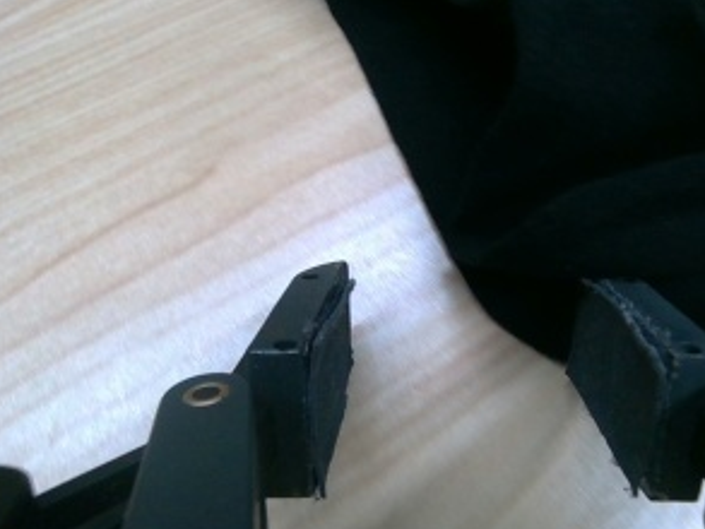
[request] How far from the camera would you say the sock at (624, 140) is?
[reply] 3.8 inches
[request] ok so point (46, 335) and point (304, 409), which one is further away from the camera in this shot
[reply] point (46, 335)
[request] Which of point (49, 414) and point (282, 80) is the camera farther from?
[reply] point (282, 80)
